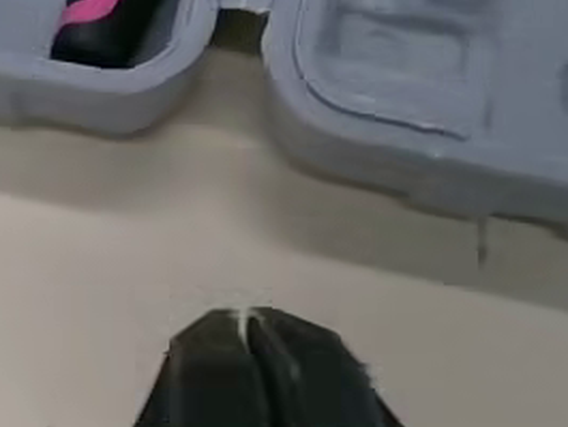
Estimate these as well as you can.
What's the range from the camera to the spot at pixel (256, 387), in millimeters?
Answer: Approx. 76 mm.
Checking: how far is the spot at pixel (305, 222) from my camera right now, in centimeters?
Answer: Approx. 14.2 cm.
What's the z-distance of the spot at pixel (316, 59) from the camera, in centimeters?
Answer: Approx. 12.8 cm.
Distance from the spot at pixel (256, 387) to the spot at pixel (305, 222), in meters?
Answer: Approx. 0.068 m.
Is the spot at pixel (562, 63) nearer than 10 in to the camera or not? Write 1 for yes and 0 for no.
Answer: 1
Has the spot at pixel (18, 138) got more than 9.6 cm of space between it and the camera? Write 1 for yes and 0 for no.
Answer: 1
